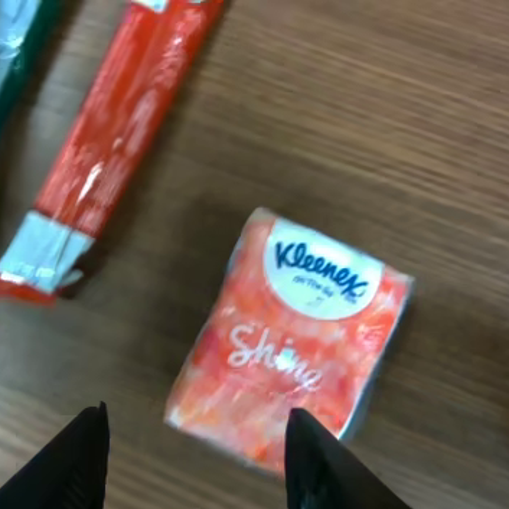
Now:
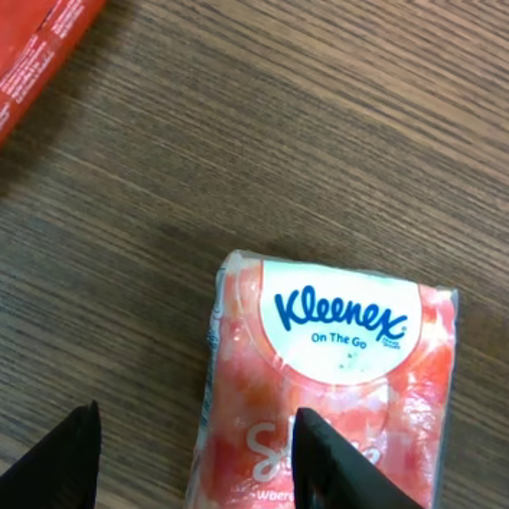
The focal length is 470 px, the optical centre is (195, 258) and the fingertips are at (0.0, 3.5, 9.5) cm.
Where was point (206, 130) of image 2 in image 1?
[245, 204]
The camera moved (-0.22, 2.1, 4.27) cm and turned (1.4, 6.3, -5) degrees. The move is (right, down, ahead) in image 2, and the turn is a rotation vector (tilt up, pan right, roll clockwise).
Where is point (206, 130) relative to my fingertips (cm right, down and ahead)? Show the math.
In image 1: (245, 204)
Lens distortion: small
Corrected for the turn = (245, 204) rotated by (-1.4, -6.3, 5) degrees = (197, 218)
Shift in y = 218 − 130 = 88 px
Pixels from centre = 218 − 258 = -40 px
Depth = (focal length × move down − pixels from centre × move ahead) / shift = (470 × 2.1 − (-40) × 4.27) / 88 = (987 − (-170.8)) / 88 = 1157.8 / 88 = 13.2 cm
Right of the camera = (x − centre x) × depth / focal length = (206 − 195) × 13.2 / 470 = 0.3 cm
Down from the camera = (y − centre y) × depth / focal length = (130 − 258) × 13.2 / 470 = -3.6 cm
Offset = (right, down, depth) − fingertips = (0.3, -3.6, 13.2) − (0.0, 3.5, 9.5) = (0.3, -7.1, 3.7) cm
Is that point where the fingertips would close? no
